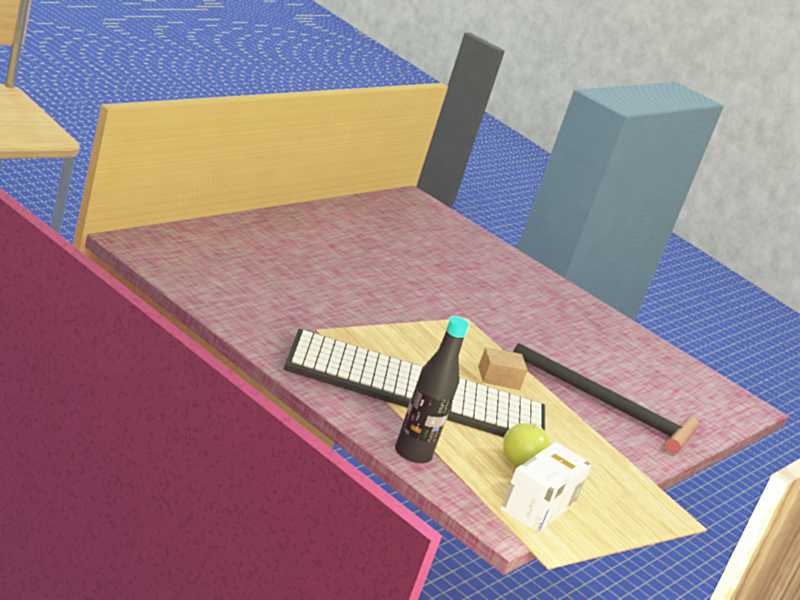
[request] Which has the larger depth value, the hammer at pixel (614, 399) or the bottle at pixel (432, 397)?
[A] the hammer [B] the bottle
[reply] [A] the hammer
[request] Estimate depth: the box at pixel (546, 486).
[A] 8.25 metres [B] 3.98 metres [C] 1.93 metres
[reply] [C] 1.93 metres
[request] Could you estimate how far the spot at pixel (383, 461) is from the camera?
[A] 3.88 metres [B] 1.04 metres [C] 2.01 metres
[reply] [C] 2.01 metres
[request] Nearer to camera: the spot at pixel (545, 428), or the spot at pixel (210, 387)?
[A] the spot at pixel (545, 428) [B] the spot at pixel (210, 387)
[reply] [B] the spot at pixel (210, 387)
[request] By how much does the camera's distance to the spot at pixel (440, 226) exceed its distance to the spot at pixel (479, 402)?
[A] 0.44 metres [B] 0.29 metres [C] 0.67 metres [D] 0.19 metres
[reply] [C] 0.67 metres
